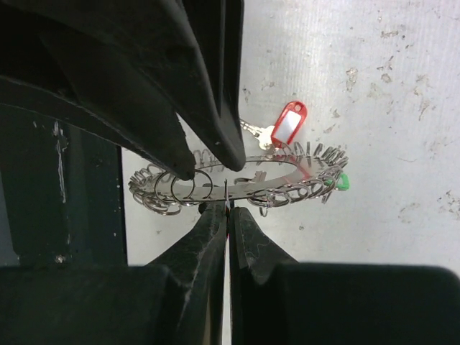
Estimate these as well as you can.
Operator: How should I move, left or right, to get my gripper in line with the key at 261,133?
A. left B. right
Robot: B.
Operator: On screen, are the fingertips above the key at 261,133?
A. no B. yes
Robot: A.
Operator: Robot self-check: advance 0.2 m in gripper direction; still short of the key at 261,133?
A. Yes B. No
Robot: B.
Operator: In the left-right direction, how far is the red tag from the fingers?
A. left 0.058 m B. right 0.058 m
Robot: B.
